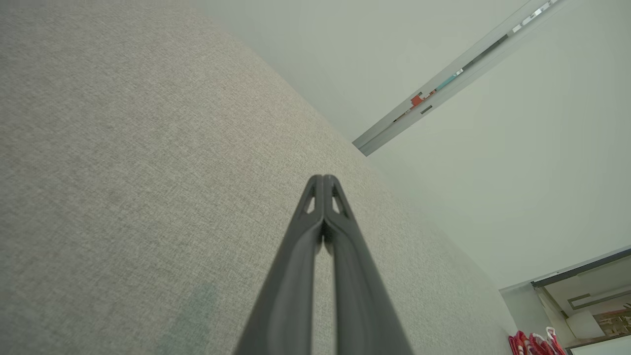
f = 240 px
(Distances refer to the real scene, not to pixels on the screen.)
What's the distance between the spot at pixel 129,46 and the spot at pixel 180,223? No need to be exact.
18 centimeters
What's the distance between the spot at pixel 133,269 and the spot at pixel 410,193? No need to be exact.
86 centimeters
What's the distance between the spot at pixel 503,327 and the spot at pixel 526,156? No need to be exact.
52 centimeters
Would you say the spot at pixel 180,223 or the spot at pixel 526,156 is farther from the camera?
the spot at pixel 526,156
How far is the spot at pixel 129,46 from where the picture was taken? No need to be exact.
22 centimeters
